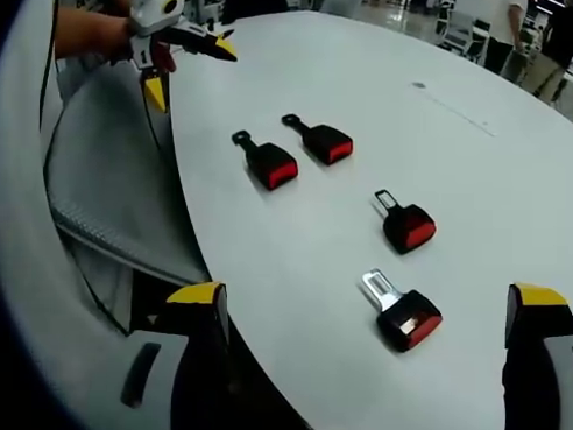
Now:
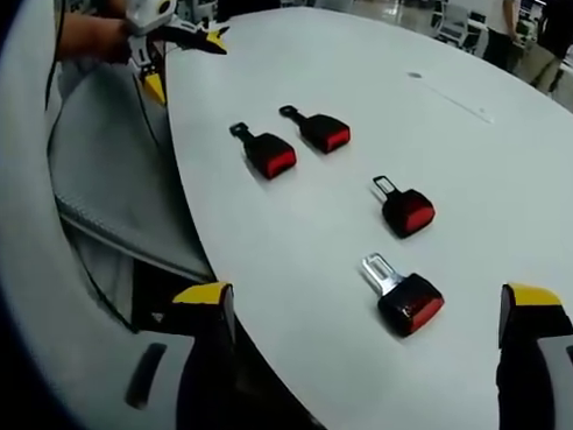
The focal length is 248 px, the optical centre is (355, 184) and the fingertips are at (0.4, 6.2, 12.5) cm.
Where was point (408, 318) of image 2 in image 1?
[406, 335]
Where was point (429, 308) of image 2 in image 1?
[427, 325]
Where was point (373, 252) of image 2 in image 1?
[373, 268]
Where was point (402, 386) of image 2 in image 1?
[398, 397]
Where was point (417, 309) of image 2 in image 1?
[415, 326]
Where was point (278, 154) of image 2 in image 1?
[280, 165]
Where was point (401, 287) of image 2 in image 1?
[400, 303]
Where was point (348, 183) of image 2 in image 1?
[349, 197]
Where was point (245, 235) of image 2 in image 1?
[245, 247]
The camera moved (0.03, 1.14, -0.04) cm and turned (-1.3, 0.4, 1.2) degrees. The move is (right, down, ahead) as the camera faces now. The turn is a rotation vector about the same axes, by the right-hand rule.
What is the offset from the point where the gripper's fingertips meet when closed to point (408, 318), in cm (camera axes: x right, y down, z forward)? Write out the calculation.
Match in image 1: (406, 335)
Lens distortion: too large to triangulate
Depth ≈ 20.0 cm
Right of the camera ≈ 4.9 cm
Down from the camera ≈ 12.3 cm
From the fingertips = (right, down, depth) − fingertips = (4.9, 12.3, 20.0) − (0.4, 6.2, 12.5) = (4.5, 6.1, 7.5) cm
If I closed now, would that point be between the fingertips? no
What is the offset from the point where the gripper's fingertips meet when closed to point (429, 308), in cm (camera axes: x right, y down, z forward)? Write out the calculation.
Match in image 1: (427, 325)
Lens distortion: too large to triangulate
Depth ≈ 20.9 cm
Right of the camera ≈ 7.1 cm
Down from the camera ≈ 11.9 cm
From the fingertips = (right, down, depth) − fingertips = (7.1, 11.9, 20.9) − (0.4, 6.2, 12.5) = (6.7, 5.7, 8.4) cm
If I closed now, would that point be between the fingertips? no
